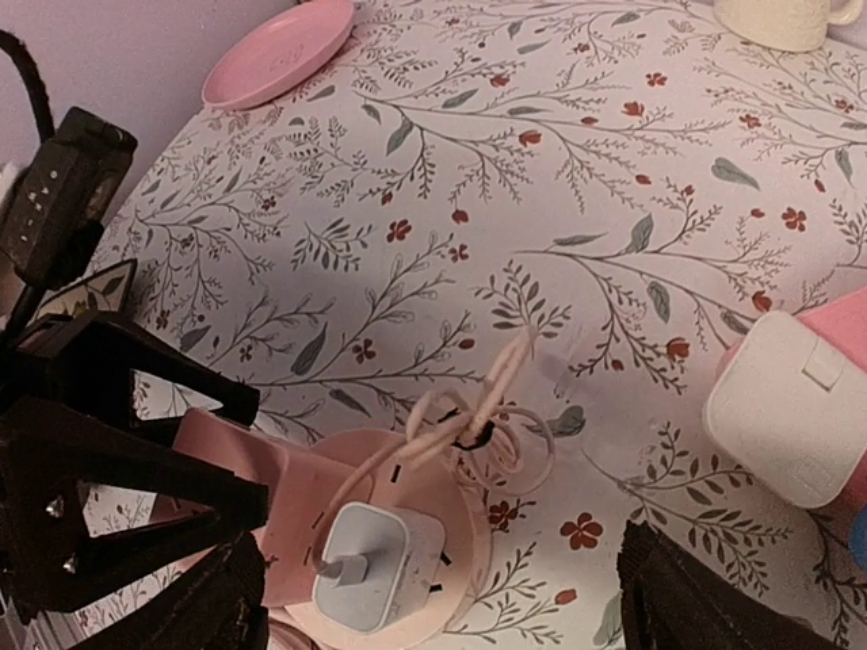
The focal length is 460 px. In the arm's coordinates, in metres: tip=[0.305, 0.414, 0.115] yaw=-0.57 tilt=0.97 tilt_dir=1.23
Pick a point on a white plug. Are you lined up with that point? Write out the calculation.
White plug: at (393, 547)
Spot straight below the gripper: (517, 550)
Gap right in the picture: about -0.034 m
Gap up in the picture: about 0.003 m
Picture right, in the arm's axes = (cos(yaw), sin(yaw)) = (cos(-0.57), sin(-0.57)) = (0.842, -0.540)
Picture up, in the arm's axes = (-sin(yaw), cos(yaw)) = (0.540, 0.842)
Move = gap right * picture right + gap up * picture up = -0.034 * (0.842, -0.540) + 0.003 * (0.540, 0.842) = (-0.027, 0.021) m
Target = tip + move = (0.305, 0.414) + (-0.027, 0.021) = (0.278, 0.435) m
Distance to move = sqrt((-0.027)^2 + 0.021^2) = 0.034 m
Lined up (within 0.02 m)? 0.034 >= 0.02, so no
